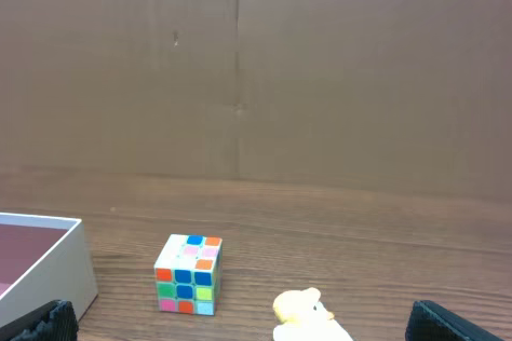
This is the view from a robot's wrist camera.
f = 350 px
<question>lateral delta fingertips to the colour cube @ (188, 263)
(in metres) Positive means right.</question>
<answer>-0.05</answer>
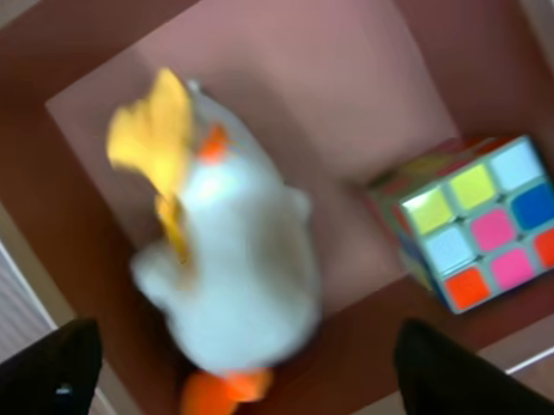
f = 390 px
<question>lateral delta fingertips to the colour cube @ (467, 205)
(in metres) Positive means right.</question>
<answer>+0.09</answer>
